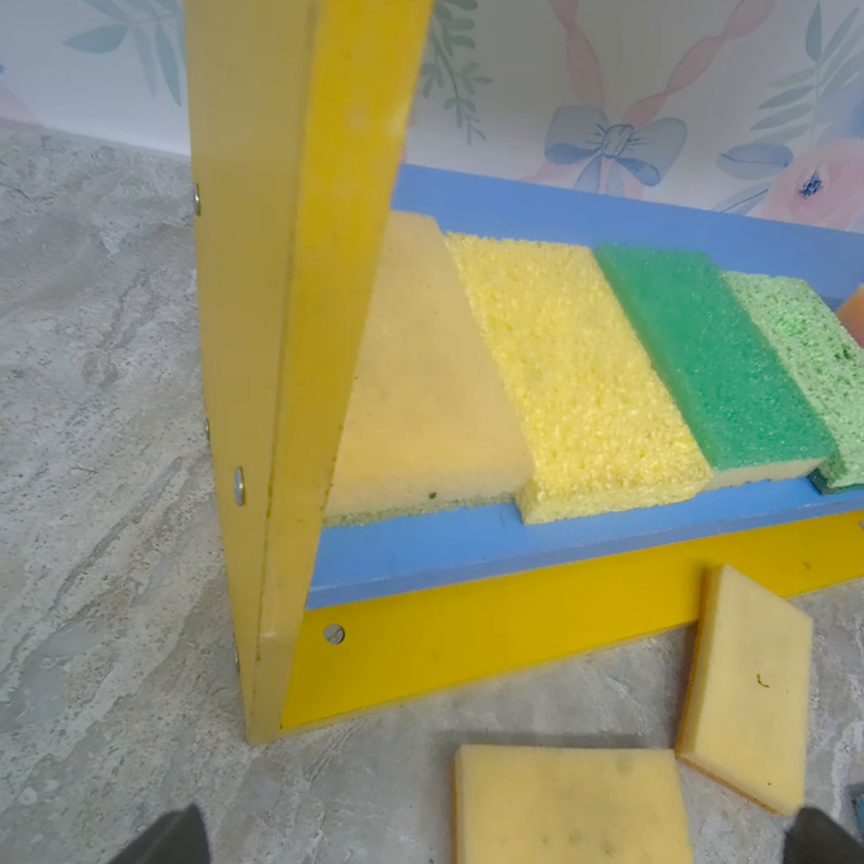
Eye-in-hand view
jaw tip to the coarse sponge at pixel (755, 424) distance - 19.4 cm
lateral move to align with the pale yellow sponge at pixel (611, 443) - right by 4.4 cm
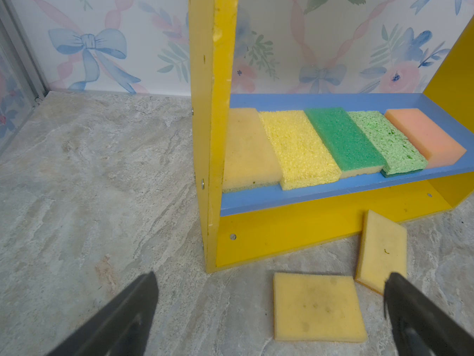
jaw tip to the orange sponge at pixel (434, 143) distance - 34.8 cm
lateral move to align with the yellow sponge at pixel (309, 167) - right by 5.0 cm
